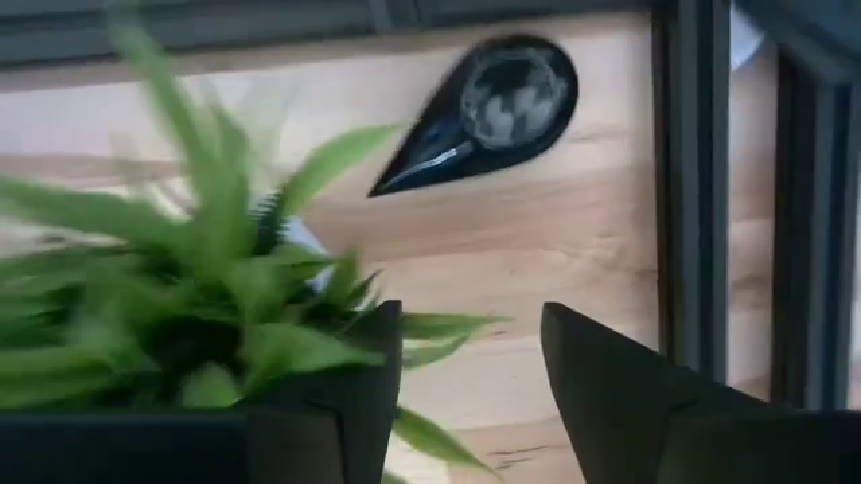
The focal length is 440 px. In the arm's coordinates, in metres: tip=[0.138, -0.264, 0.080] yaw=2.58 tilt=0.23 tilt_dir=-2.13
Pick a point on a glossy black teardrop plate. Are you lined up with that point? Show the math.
Glossy black teardrop plate: at (498, 113)
Spot straight below the gripper: (457, 258)
Gap right in the picture ≈ 0.016 m
Gap up in the picture ≈ 0.062 m
Picture right, in the arm's axes = (cos(yaw), sin(yaw)) = (cos(2.58), sin(2.58)) = (-0.846, 0.533)
Picture up, in the arm's axes = (-sin(yaw), cos(yaw)) = (-0.533, -0.846)
Move = gap right × picture right + gap up × picture up = 0.016 × (-0.846, 0.533) + 0.062 × (-0.533, -0.846) = (-0.047, -0.044) m
New position = tip + move = (0.138, -0.264) + (-0.047, -0.044) = (0.091, -0.308) m
Length of the move = √((-0.047)² + (-0.044)²) = 0.064 m
Lined up (within 0.02 m)? 0.064 ≥ 0.02, so no
